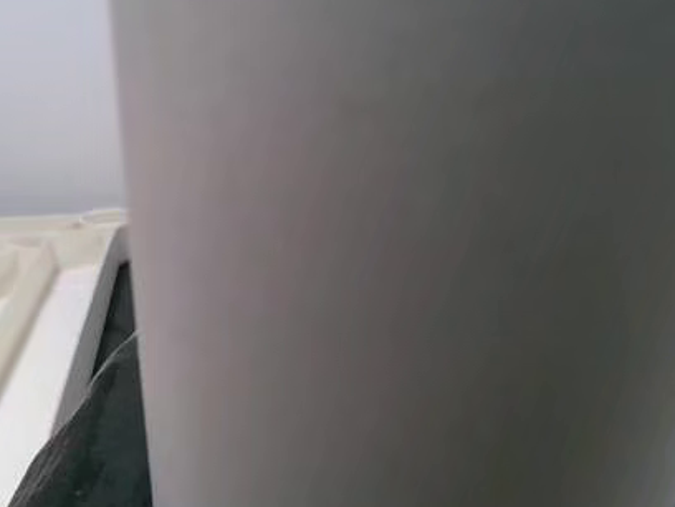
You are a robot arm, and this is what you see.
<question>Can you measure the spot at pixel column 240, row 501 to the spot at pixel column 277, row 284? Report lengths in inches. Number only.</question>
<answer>0.9</answer>
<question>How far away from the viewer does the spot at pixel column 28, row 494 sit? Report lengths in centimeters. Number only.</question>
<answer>6.2</answer>
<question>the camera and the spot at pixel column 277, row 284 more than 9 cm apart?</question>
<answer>No.</answer>
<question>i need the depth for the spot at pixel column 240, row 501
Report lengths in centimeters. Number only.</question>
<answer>6.0</answer>
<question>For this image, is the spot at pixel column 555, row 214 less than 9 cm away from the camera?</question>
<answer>Yes.</answer>
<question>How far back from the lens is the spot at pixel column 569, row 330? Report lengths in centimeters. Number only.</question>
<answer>5.4</answer>
